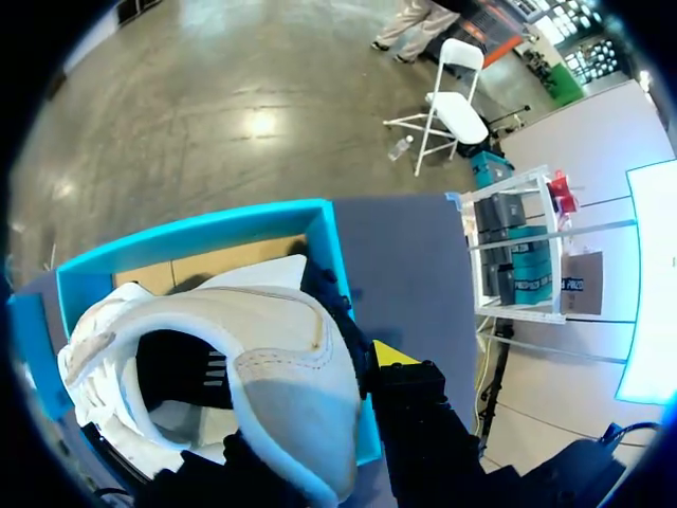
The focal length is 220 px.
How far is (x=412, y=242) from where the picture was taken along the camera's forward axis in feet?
1.249

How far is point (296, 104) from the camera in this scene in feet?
3.668

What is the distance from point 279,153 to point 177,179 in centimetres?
60.4

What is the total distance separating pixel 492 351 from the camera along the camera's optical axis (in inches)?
60.13

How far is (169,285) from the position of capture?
24.1 centimetres

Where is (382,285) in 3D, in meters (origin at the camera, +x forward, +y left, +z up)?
(0.357, -0.047, -0.040)

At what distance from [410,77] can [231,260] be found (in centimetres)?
215.2

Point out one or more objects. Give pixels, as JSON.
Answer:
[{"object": "shoe", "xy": [213, 361]}]

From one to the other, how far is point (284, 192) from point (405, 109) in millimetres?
1147

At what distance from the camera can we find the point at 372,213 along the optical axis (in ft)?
1.182

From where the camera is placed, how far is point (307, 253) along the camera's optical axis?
0.312 metres

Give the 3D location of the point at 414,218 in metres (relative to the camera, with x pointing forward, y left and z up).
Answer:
(0.386, -0.109, 0.075)

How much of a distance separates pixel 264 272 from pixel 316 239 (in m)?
0.127

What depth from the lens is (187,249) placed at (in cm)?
21.4

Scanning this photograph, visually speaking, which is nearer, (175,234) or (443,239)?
(175,234)

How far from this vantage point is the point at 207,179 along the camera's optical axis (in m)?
0.929

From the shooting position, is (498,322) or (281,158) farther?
(498,322)

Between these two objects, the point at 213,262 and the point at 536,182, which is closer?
the point at 213,262
